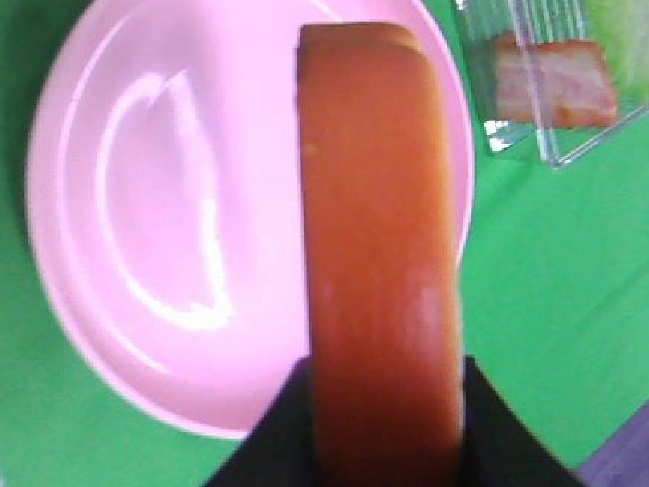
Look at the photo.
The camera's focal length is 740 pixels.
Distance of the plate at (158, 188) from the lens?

29.8 centimeters

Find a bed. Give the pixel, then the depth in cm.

This image doesn't seem to have a bed in it.

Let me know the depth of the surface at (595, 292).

49.8 centimeters

